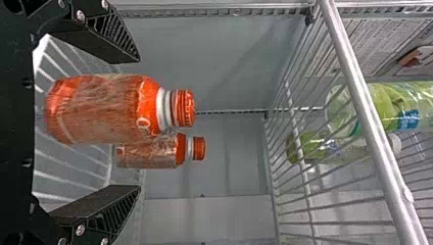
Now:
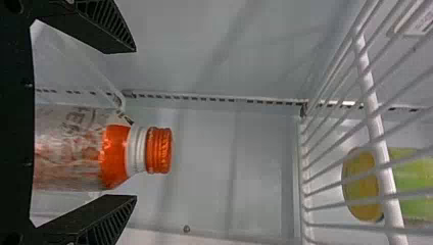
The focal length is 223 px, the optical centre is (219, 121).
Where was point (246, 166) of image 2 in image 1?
[235, 153]
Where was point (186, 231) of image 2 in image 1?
[203, 196]
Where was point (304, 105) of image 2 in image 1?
[266, 112]
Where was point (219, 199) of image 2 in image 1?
[220, 174]
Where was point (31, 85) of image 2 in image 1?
on the gripper
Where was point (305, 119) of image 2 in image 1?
[268, 120]
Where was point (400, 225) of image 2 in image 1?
[301, 158]
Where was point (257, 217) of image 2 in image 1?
[245, 182]
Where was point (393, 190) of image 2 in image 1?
[299, 146]
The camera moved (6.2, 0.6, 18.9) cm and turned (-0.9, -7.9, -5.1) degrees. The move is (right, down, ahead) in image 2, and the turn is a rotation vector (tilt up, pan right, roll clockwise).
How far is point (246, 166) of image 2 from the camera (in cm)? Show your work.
Same point in image 1: (235, 153)
Lens distortion: small
Corrected for the turn = (235, 153) rotated by (0.9, 7.9, 5.1) degrees = (263, 153)
Disparity in x = 263 - 246 = 17 px
Pixels from centre = 263 - 219 = 44 px
Depth = (focal length × move right - pixels from centre × move ahead) / disparity = (223 × 6.2 - 44 × 18.9) / 17 = (1382.6 - 831.6) / 17 = 551 / 17 = 32.4 cm
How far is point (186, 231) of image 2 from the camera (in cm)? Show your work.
Same point in image 1: (203, 196)
Lens distortion: small
Corrected for the turn = (203, 196) rotated by (0.9, 7.9, 5.1) degrees = (227, 192)
Disparity in x = 227 - 186 = 41 px
Pixels from centre = 227 - 219 = 8 px
Depth = (focal length × move right - pixels from centre × move ahead) / disparity = (223 × 6.2 - 8 × 18.9) / 41 = (1382.6 - 151.2) / 41 = 1231.4 / 41 = 30.0 cm
